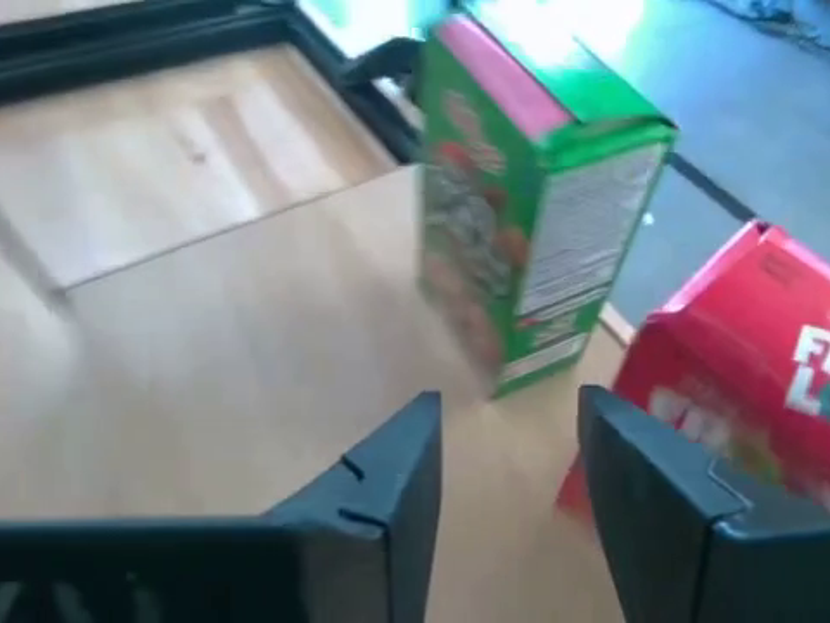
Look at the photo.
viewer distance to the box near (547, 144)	134 millimetres
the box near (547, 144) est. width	71 millimetres
